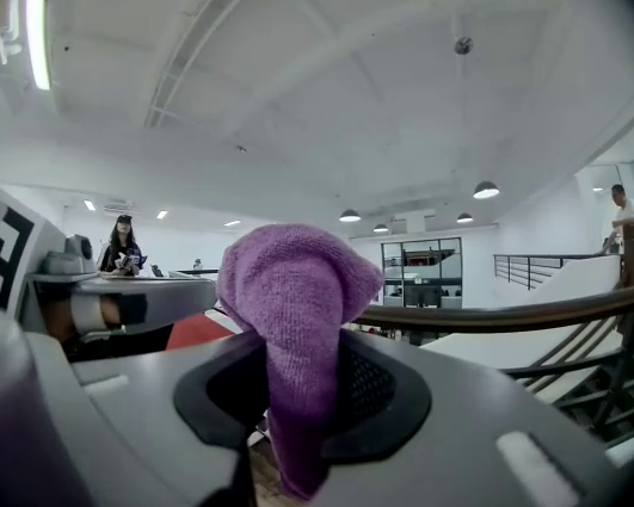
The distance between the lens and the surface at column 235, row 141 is 2.9 m.
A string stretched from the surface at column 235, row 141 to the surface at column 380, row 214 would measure 6.1 m.
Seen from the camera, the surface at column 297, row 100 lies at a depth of 2.2 m.
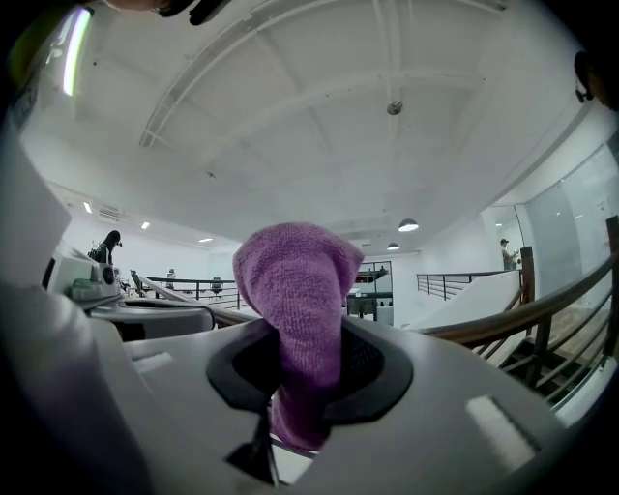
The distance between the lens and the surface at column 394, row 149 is 2.4 m.
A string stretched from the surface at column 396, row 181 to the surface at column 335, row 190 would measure 1.6 m.
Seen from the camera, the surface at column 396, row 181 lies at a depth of 3.3 m.
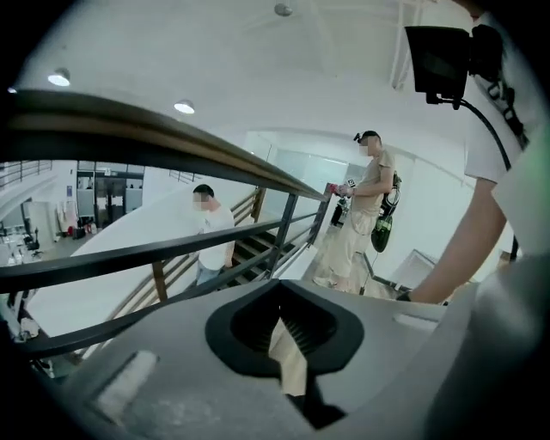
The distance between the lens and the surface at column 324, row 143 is 3.4 m.
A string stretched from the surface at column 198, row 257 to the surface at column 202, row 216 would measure 0.7 m.
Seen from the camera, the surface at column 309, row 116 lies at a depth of 1.9 m.
